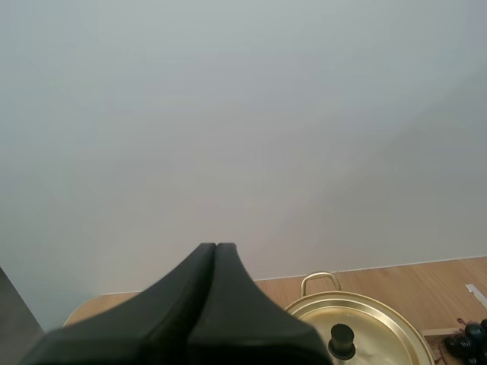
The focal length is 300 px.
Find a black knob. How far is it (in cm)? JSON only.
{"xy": [340, 345], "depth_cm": 29.8}
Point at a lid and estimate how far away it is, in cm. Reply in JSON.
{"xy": [362, 331], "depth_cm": 33.6}
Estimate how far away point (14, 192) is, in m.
0.46
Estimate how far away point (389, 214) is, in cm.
47.8
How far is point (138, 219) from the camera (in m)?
0.48
